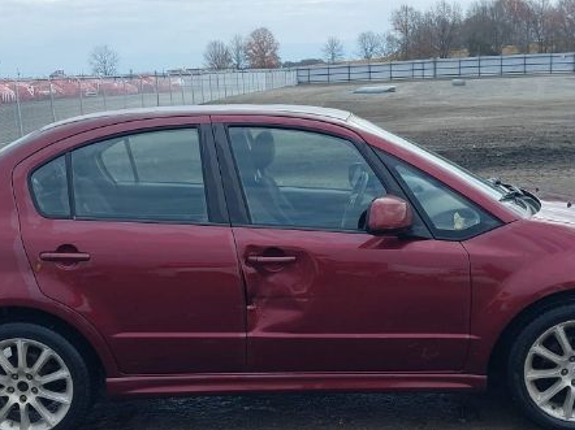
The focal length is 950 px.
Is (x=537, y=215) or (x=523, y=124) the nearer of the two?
(x=537, y=215)

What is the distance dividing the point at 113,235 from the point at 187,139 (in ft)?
2.13

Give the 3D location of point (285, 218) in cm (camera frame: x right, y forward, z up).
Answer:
(-1, 481, -2)

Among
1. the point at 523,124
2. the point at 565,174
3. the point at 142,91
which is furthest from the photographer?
the point at 142,91

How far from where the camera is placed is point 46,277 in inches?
185

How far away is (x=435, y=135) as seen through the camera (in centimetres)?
2319

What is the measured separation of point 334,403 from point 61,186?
197 cm

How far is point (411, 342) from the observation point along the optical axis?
4762mm

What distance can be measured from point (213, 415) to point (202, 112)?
170 cm

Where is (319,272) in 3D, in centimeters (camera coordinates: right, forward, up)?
(16, 470, -29)

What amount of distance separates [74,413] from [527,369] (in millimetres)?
2316

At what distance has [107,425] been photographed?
17.1 ft

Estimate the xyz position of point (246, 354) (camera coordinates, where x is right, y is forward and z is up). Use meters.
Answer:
(-0.21, 4.78, -0.71)

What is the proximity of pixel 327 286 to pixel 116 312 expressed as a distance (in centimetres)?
107

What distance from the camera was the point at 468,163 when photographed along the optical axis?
652 inches

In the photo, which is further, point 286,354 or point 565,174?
point 565,174

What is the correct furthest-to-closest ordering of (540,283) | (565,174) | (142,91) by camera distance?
1. (142,91)
2. (565,174)
3. (540,283)

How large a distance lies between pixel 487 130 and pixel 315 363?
20.0 m

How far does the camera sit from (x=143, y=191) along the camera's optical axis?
4.90 m

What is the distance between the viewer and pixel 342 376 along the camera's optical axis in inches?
190

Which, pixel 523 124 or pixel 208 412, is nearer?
pixel 208 412

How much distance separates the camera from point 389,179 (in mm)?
4909

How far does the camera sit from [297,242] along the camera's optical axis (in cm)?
472
